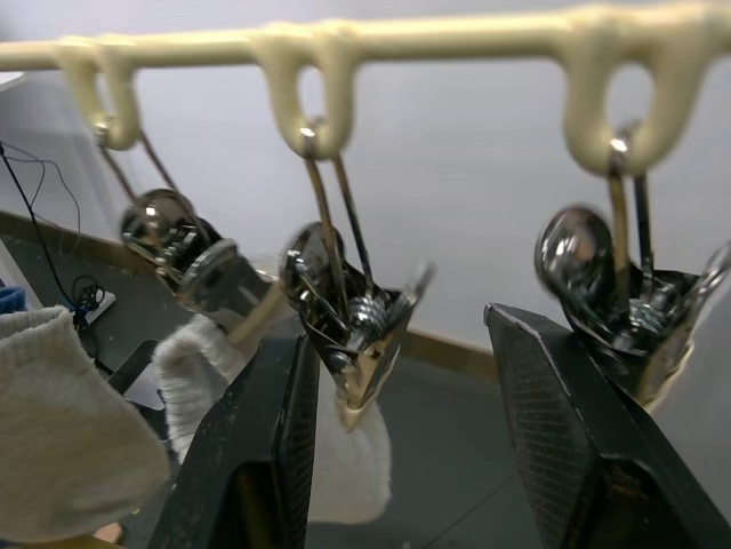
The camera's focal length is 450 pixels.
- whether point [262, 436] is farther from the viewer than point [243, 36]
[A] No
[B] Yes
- [A] No
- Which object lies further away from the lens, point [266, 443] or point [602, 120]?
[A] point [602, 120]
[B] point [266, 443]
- [A] point [602, 120]
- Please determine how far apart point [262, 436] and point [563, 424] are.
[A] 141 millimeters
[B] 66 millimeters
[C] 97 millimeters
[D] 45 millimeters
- [D] 45 millimeters
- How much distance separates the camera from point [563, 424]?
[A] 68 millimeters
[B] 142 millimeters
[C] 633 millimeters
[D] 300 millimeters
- [A] 68 millimeters
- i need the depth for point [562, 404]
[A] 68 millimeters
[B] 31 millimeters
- [A] 68 millimeters
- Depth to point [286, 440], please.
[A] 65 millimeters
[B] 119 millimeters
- [A] 65 millimeters
